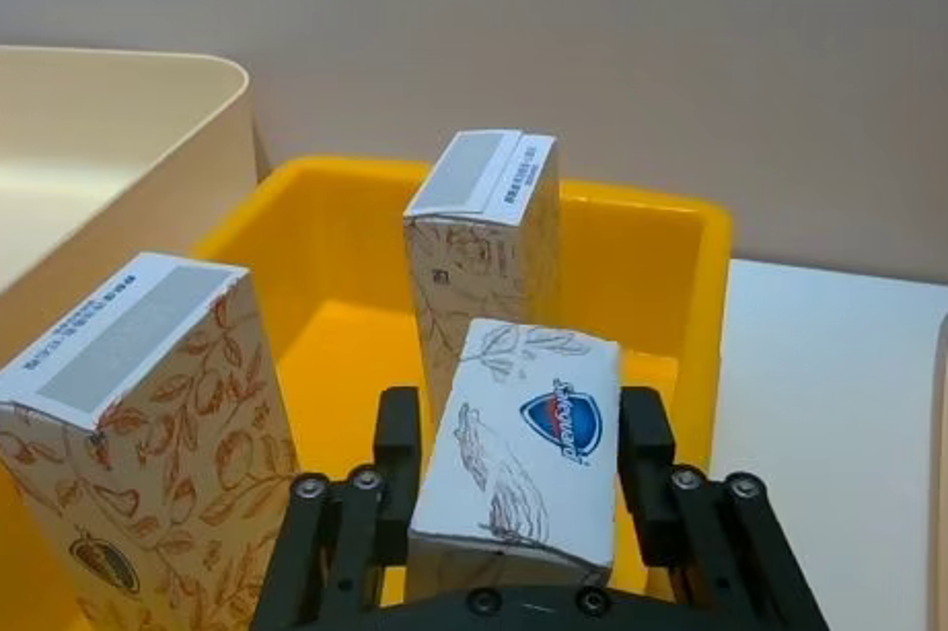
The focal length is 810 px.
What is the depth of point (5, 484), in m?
0.202
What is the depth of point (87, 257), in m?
0.286
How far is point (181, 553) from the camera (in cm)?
19.4
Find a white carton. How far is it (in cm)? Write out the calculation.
Position in the image: (517, 500)
Endpoints: (432, 457), (615, 463)
Apparent size = sqrt((615 - 432)**2 + (463 - 457)**2) = 183 px
Real size ~ 3.4 cm
Depth = focal length * real size / apparent size = 810 * 3.4 / 183 = 15.0 cm
